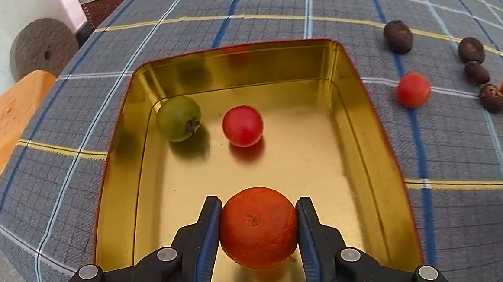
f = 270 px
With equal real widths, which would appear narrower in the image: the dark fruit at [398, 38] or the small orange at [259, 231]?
the dark fruit
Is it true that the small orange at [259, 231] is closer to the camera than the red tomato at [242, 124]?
yes
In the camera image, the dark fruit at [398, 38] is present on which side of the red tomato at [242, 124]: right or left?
right
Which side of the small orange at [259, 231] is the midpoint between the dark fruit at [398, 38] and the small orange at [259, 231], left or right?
right
